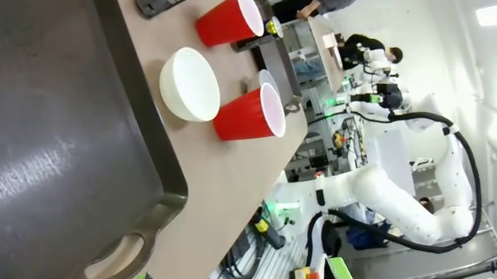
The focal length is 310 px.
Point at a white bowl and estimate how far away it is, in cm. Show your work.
Position in the image: (189, 89)
Edge pixels: (172, 54), (205, 120)
Apparent size = sqrt((205 - 172)**2 + (120 - 54)**2) = 74 px
Actual size ~ 10.4 cm
Distance from the camera = focal length * actual size / apparent size = 310 * 10.4 / 74 = 43.6 cm
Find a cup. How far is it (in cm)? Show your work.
Position in the image: (255, 115)
Edge pixels: (247, 94), (250, 138)
Apparent size = sqrt((250 - 247)**2 + (138 - 94)**2) = 44 px
Actual size ~ 7.8 cm
Distance from the camera = focal length * actual size / apparent size = 310 * 7.8 / 44 = 55.0 cm
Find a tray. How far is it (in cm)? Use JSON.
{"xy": [64, 167], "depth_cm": 28.3}
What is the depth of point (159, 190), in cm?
40.2
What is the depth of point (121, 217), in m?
0.337
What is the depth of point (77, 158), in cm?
29.9
